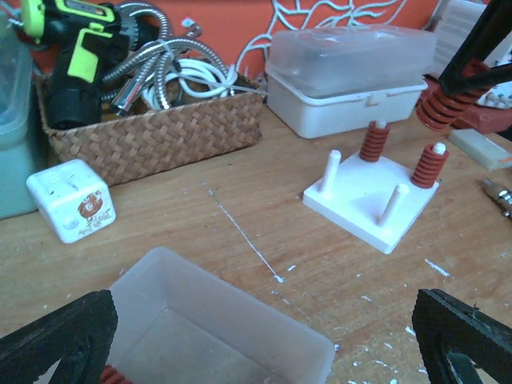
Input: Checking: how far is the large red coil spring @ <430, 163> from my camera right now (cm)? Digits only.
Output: 38.8
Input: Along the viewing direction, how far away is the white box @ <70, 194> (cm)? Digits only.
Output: 28.7
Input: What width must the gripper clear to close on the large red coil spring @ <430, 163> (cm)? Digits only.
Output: 2.9
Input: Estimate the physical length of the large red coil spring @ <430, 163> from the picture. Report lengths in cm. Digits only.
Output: 5.0
